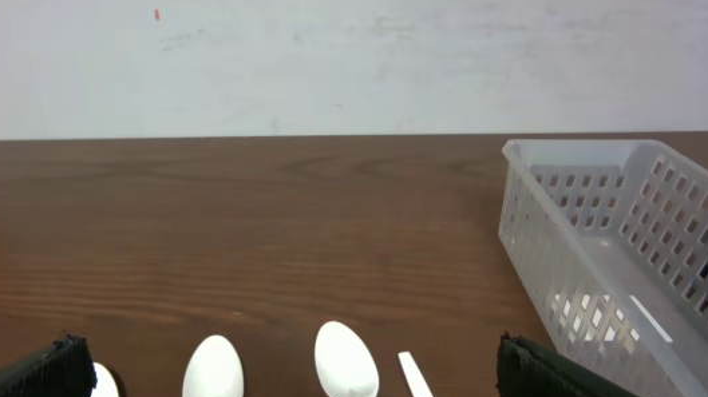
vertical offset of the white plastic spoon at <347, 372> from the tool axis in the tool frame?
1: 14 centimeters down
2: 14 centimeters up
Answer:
1: 14 centimeters down
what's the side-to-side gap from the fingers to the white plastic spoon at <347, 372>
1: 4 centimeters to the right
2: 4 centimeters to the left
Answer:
1: 4 centimeters to the right
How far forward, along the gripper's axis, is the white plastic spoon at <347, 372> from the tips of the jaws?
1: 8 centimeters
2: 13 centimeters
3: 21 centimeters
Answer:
2: 13 centimeters
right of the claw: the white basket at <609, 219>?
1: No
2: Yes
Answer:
2: Yes
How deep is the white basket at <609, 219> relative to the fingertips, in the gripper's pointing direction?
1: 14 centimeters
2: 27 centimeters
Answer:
2: 27 centimeters
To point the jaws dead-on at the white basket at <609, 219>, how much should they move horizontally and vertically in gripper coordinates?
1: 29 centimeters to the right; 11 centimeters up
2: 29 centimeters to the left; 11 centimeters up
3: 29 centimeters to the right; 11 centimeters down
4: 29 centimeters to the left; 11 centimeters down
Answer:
3: 29 centimeters to the right; 11 centimeters down
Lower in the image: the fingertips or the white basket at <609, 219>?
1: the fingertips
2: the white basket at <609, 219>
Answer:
1: the fingertips
